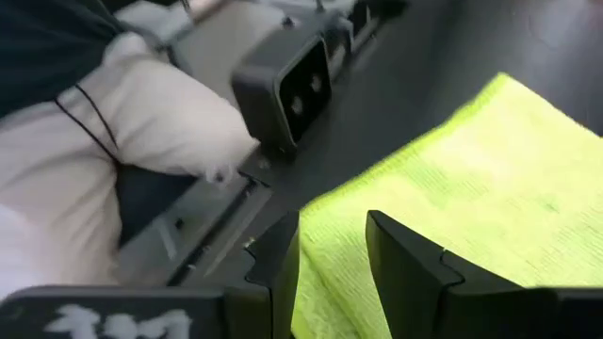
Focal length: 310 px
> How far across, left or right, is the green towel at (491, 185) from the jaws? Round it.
Right by 0.07 metres
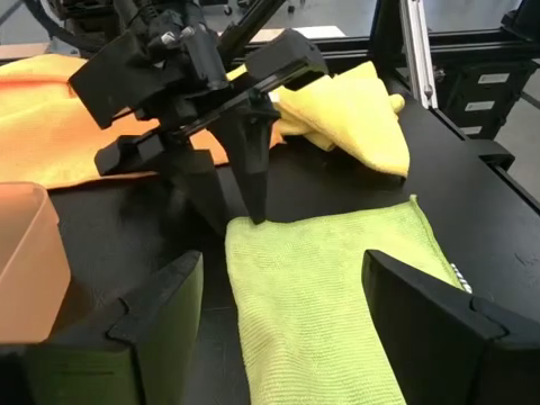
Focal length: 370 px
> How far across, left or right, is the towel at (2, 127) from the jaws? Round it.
Left by 0.23 metres
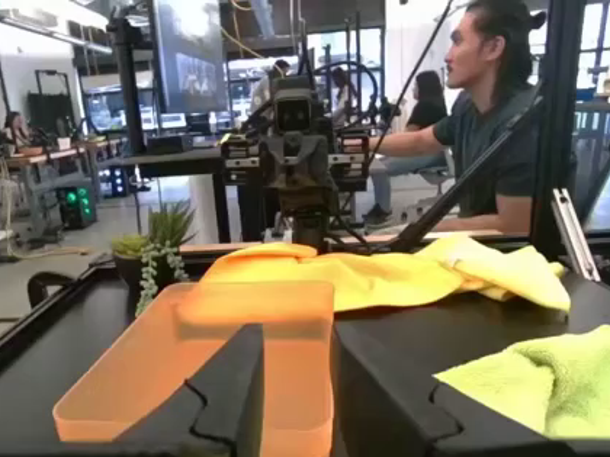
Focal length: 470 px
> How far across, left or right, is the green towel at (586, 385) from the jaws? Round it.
Right by 0.25 metres
